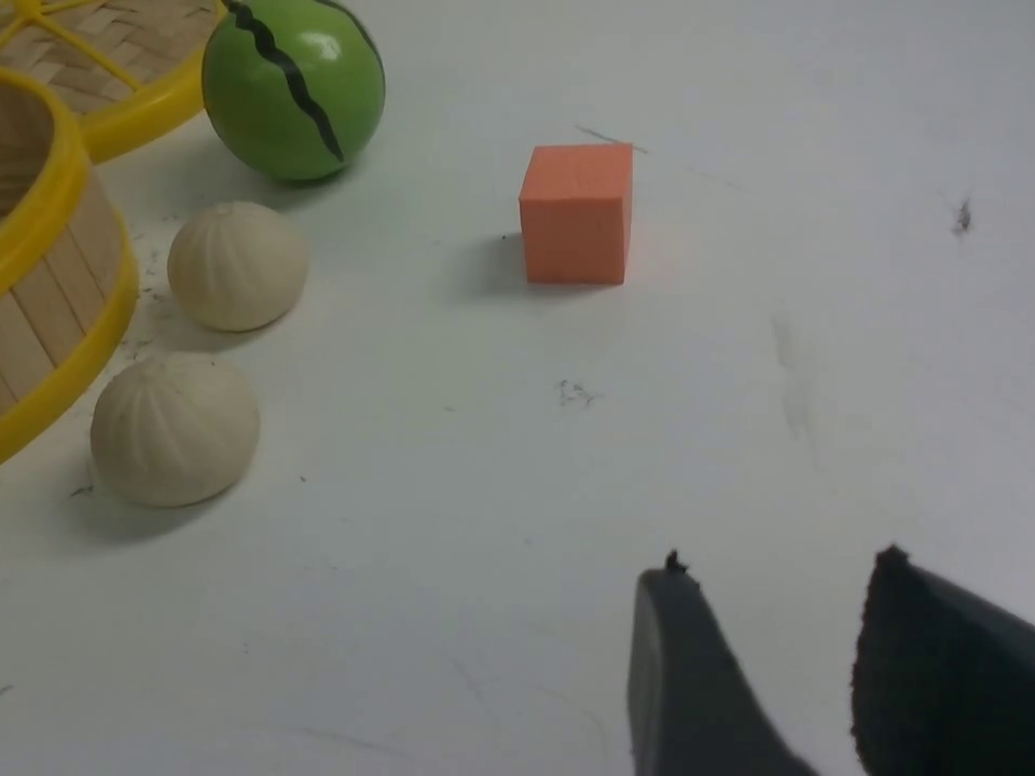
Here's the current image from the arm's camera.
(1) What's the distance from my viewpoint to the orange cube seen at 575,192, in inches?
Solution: 12.6
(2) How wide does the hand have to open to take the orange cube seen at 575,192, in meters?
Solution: 0.035
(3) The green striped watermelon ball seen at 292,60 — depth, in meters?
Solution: 0.377
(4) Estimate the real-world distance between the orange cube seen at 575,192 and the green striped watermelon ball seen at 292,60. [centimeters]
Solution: 12.9
